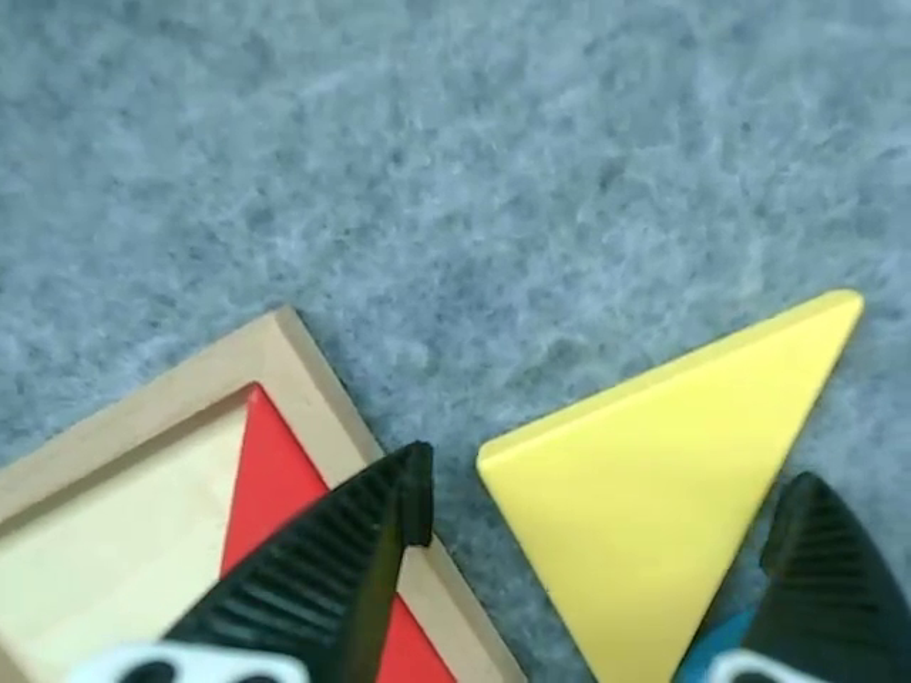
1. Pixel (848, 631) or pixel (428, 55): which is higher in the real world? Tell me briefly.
Of pixel (848, 631) and pixel (428, 55), pixel (848, 631) is higher.
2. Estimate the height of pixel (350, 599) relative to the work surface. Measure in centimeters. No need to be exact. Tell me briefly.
Pixel (350, 599) is 4cm above the work surface.
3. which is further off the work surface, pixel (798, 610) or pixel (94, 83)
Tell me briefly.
The one that's higher is pixel (798, 610).
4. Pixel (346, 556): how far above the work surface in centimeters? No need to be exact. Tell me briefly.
Relative to the work surface, the height of pixel (346, 556) is 4cm.
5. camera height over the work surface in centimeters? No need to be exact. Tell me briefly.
The lens's height over the work surface is 11cm.
